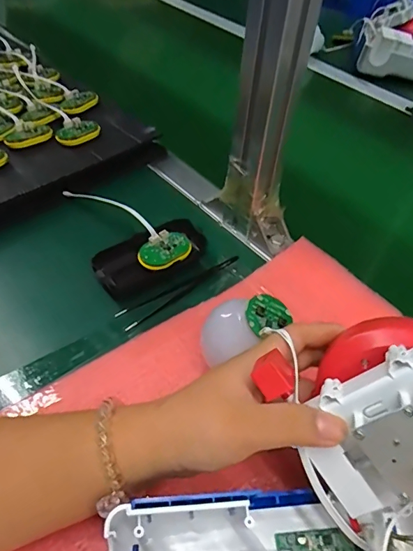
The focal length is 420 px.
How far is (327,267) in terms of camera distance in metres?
0.43

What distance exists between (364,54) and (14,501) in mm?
828

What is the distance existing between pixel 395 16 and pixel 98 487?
95.4 cm

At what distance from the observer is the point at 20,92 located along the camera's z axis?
0.55m

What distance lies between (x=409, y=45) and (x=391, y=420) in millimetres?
781

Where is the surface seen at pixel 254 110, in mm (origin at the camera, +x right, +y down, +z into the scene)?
(43, -146, 372)

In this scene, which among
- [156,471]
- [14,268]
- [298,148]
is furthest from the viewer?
[298,148]

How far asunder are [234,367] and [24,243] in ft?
0.96

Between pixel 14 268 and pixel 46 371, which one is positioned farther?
pixel 14 268

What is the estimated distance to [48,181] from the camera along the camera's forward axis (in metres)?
0.46

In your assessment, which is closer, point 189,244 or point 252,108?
point 252,108

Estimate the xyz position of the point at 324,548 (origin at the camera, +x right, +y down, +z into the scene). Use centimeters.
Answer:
(7.0, 16.2, 24.9)

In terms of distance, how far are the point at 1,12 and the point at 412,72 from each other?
166.0 centimetres

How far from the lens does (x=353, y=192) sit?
2.512 feet

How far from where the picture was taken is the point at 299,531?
0.827 ft

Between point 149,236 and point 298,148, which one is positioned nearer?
point 149,236

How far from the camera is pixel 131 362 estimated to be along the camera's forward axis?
33.9cm

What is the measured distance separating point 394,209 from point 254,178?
1.627 feet

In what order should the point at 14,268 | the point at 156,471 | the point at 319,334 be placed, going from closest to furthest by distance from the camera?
the point at 156,471 → the point at 319,334 → the point at 14,268

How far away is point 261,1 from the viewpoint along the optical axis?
1.014 ft

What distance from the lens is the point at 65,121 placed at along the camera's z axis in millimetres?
511

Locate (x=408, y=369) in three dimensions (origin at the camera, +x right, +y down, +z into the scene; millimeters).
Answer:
(94, 44, 195)

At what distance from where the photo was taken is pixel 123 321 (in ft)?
1.23
